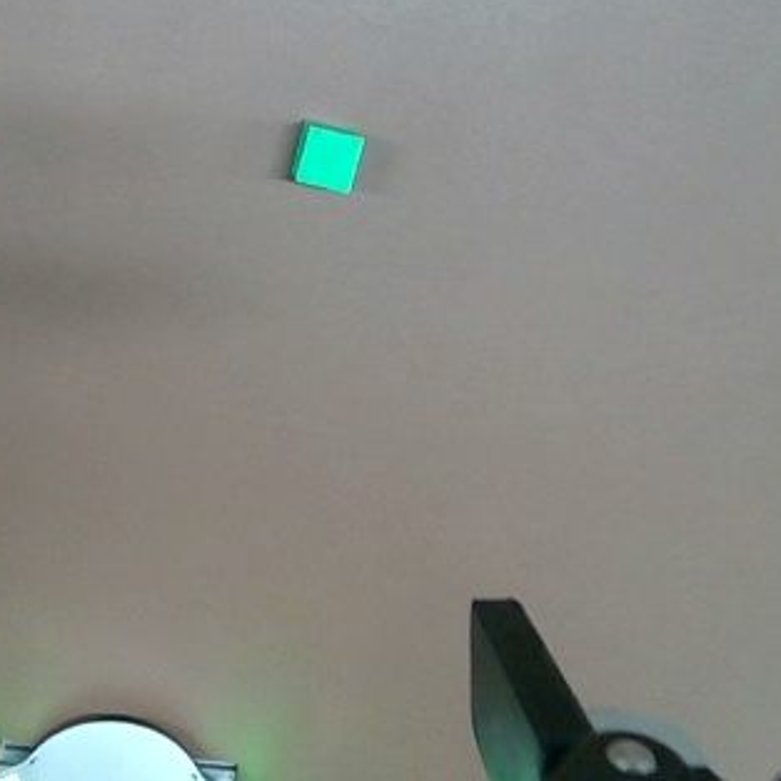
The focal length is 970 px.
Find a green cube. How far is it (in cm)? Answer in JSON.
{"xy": [328, 150], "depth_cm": 59.5}
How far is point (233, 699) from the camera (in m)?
0.747
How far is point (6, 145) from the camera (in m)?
0.624
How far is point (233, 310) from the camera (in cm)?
65.8
